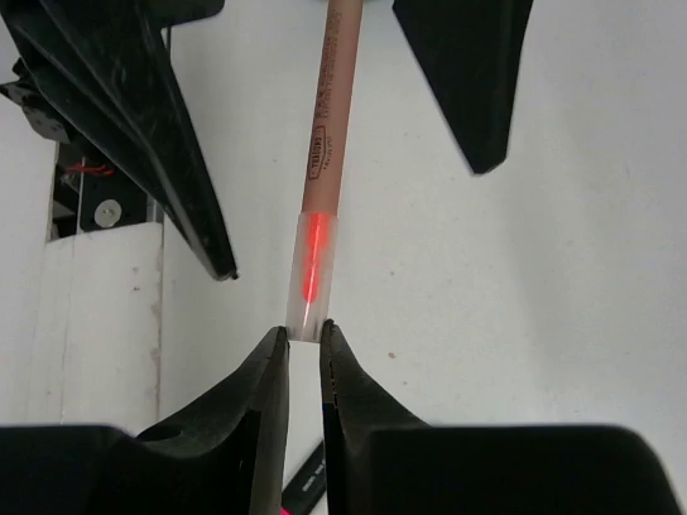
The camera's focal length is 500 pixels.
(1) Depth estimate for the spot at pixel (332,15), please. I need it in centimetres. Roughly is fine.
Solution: 16
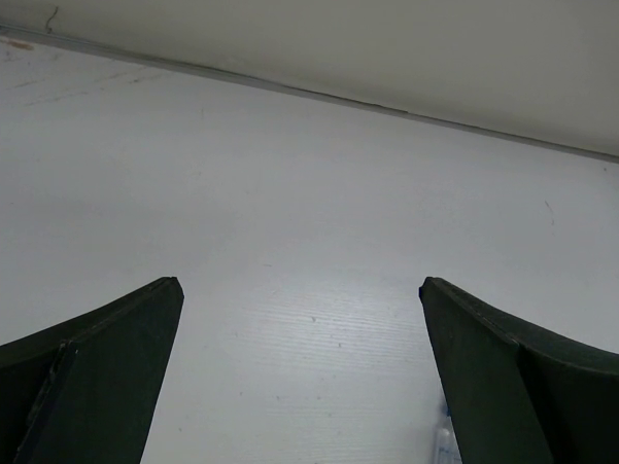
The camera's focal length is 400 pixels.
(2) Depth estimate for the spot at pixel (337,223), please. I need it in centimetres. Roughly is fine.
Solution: 52
